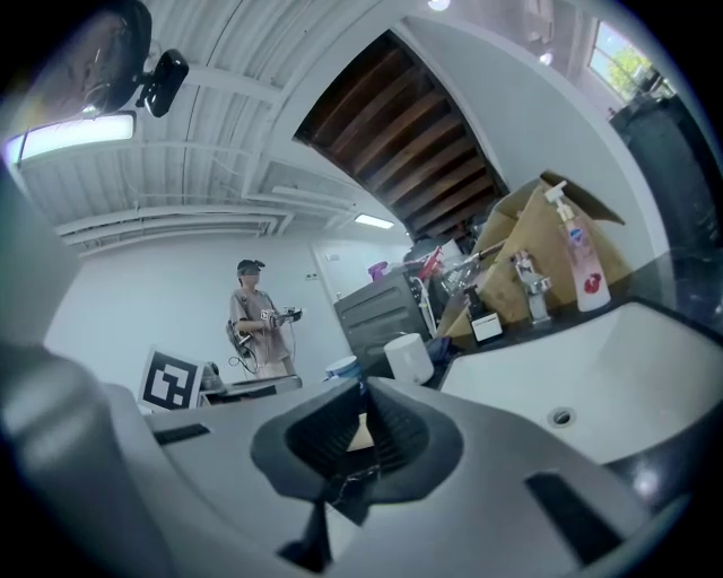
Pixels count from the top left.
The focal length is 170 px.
1. Of the spot at <475, 383> and the spot at <364, 155>, which is a longer way from the camera? Return JSON.
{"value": "spot at <364, 155>"}
2. Which one is closer to the lens, the spot at <312, 244> or the spot at <511, 229>, in this image? Return JSON.
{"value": "spot at <511, 229>"}
3. Is the spot at <446, 356> nearer to the point the photo was taken from than the spot at <237, 181>? Return JSON.
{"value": true}
4. Between the spot at <511, 229> and the spot at <312, 244>, what's the distance? Use feet. Roughly is fine. Return JSON.
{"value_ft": 9}
5. does the spot at <281, 273> sit further than 10 feet away from the lens
Return JSON.
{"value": false}
